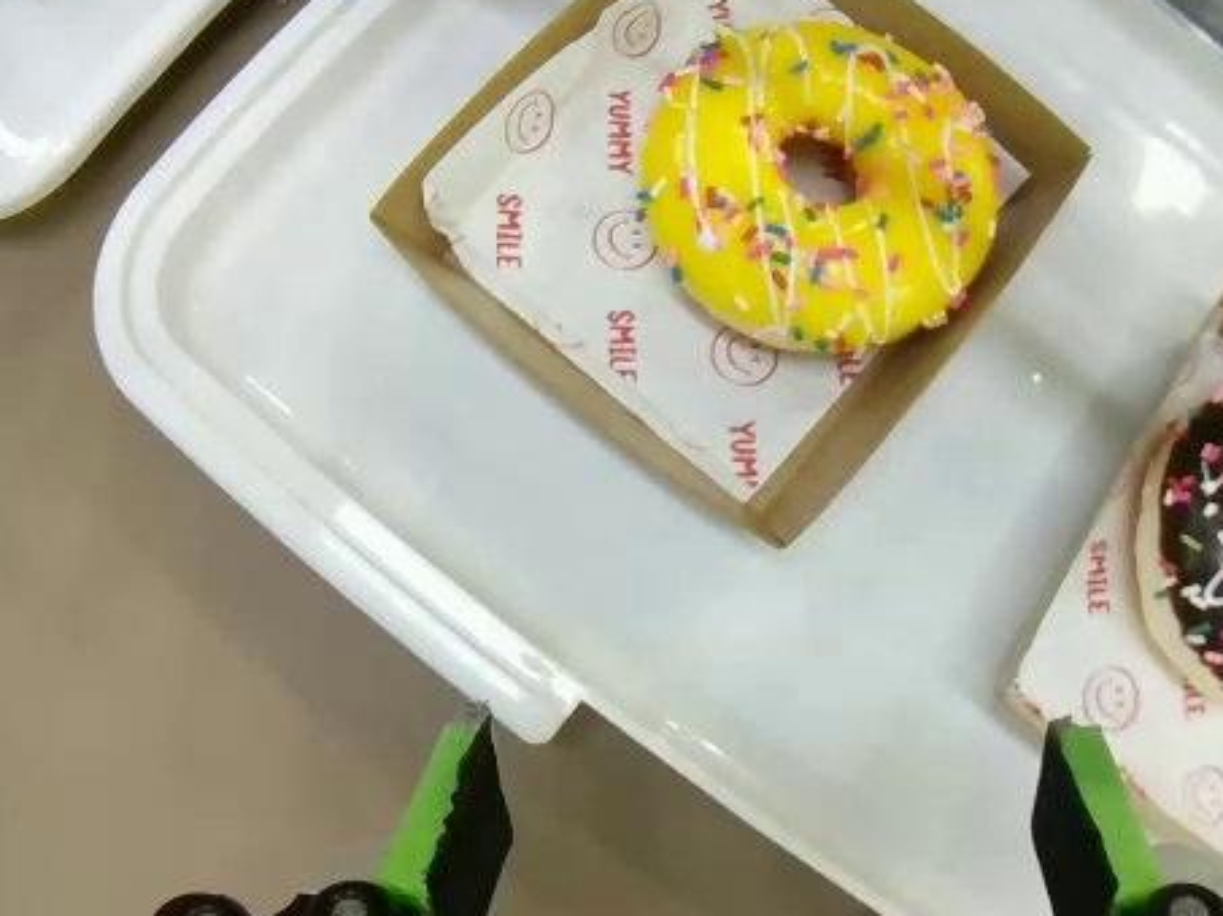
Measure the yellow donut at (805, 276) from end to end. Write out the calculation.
Real span ≈ 9.0 cm
Endpoints: (649, 140), (992, 236)
Apparent span = √((992 − 649)² + (236 − 140)²) = 356 px
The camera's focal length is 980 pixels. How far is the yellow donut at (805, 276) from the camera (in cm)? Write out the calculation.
Depth = focal length × real span / apparent span = 980 × 9.0 / 356 = 24.8 cm
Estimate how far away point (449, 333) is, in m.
0.249
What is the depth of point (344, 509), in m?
0.222
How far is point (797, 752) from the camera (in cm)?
24.1
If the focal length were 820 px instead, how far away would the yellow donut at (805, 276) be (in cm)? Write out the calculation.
Depth = focal length × real span / apparent span = 820 × 9.0 / 356 = 20.7 cm
